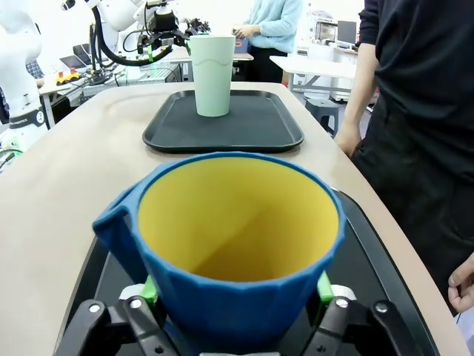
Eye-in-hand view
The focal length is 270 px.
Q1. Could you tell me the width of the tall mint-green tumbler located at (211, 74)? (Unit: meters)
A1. 0.073 m

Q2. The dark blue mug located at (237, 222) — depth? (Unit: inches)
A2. 5.4 in

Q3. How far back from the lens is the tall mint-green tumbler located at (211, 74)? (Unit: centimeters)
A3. 47.2 cm

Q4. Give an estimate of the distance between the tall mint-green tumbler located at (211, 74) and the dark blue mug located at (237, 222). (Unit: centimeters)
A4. 40.6 cm

